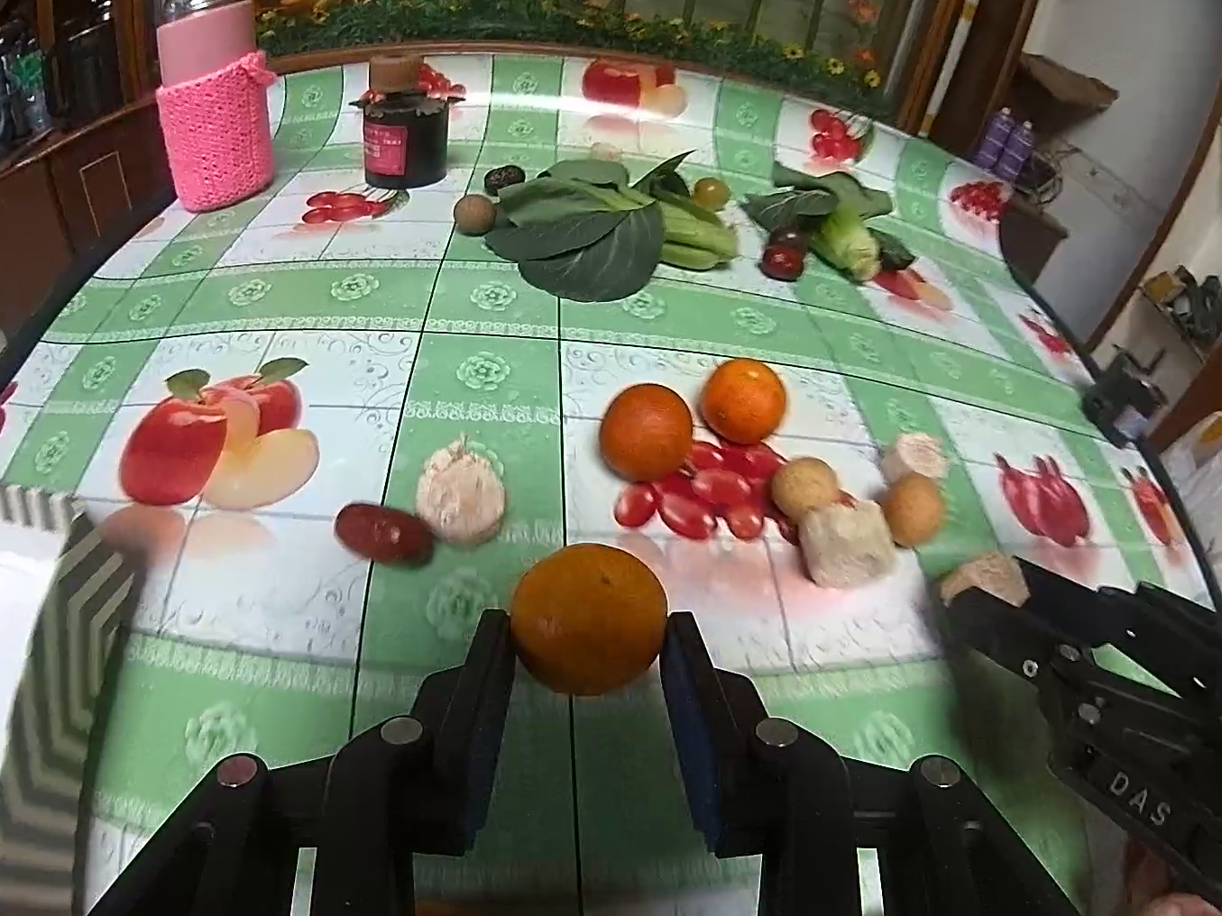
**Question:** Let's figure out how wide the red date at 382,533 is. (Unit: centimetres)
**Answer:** 1.6 centimetres wide.

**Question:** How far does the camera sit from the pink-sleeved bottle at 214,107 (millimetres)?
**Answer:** I'd say 223 millimetres.

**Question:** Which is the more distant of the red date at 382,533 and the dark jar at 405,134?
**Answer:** It would be the dark jar.

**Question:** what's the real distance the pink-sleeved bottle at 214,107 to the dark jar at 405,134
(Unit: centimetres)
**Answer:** approx 13.3 centimetres

